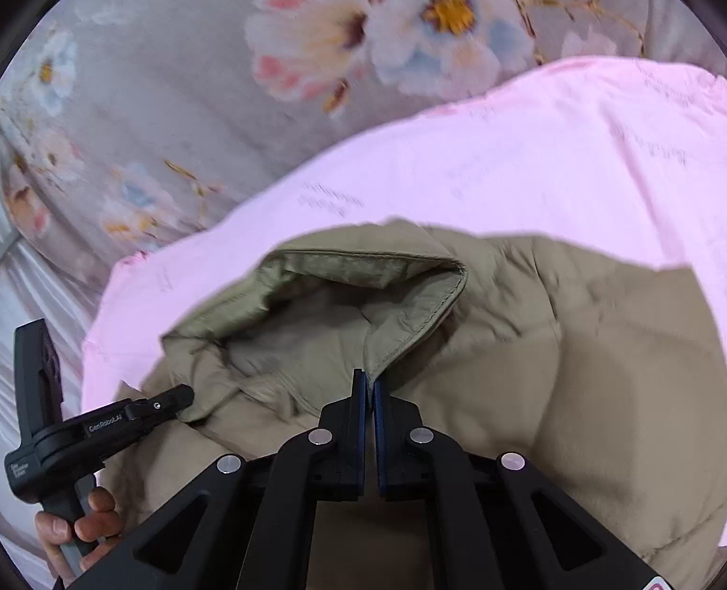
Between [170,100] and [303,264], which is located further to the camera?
[170,100]

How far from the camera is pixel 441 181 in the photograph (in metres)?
0.234

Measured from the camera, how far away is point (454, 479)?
0.057m

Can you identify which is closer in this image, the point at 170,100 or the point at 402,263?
the point at 402,263

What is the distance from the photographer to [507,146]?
0.737 feet

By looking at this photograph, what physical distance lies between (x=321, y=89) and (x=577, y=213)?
0.333 metres

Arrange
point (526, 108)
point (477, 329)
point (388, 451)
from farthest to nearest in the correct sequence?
point (526, 108) > point (477, 329) > point (388, 451)

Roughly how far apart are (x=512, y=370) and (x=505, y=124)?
0.270 metres

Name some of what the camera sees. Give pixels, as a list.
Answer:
- hood (330, 311)

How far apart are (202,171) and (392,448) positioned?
49.4 cm

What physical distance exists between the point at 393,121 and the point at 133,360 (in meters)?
0.530

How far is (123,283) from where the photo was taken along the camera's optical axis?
49.7 centimetres

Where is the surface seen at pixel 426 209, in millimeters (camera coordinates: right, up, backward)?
(50, 68, -224)

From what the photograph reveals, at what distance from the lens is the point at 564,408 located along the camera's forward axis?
8.4 centimetres

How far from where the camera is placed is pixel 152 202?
1.434 feet

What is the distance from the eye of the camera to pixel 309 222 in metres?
0.299

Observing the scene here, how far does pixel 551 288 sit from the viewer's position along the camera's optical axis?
0.401 feet

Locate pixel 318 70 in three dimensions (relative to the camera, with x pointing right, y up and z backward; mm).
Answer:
(-58, 286, -288)
